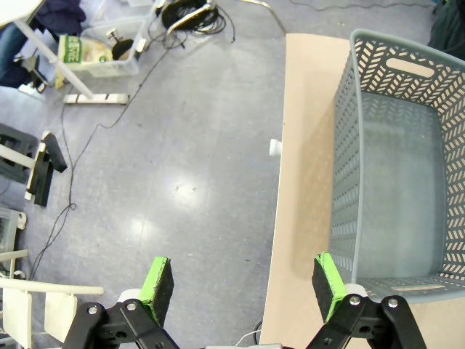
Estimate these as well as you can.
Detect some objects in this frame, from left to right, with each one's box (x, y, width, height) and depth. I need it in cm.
- black plastic part: [0, 124, 38, 59], 132.0 cm
- black plastic part: [33, 153, 21, 54], 131.3 cm
- black plastic part: [42, 133, 26, 40], 133.2 cm
- black plastic part: [62, 299, 117, 50], 7.9 cm
- clear plastic bin: [67, 18, 80, 59], 146.0 cm
- black plastic part: [112, 39, 22, 21], 147.2 cm
- black cable: [146, 21, 42, 29], 153.0 cm
- black cable: [161, 0, 74, 42], 151.0 cm
- black plastic part: [307, 294, 119, 55], 7.6 cm
- gray plastic basket: [330, 30, 135, 272], 32.2 cm

